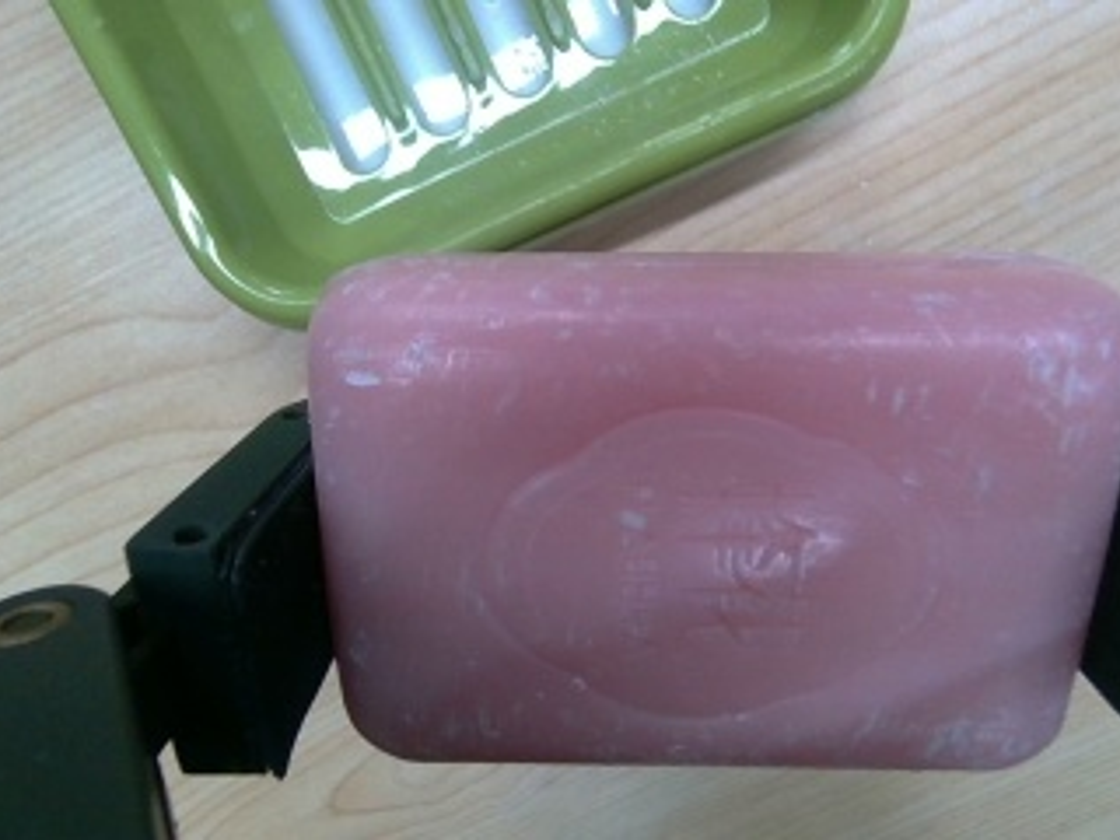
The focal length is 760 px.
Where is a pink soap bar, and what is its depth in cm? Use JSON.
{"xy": [722, 481], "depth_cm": 6.5}
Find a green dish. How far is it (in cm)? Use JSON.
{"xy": [593, 120], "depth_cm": 14.3}
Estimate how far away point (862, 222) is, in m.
0.162
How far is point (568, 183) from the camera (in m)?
0.125
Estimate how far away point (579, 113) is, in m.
0.146
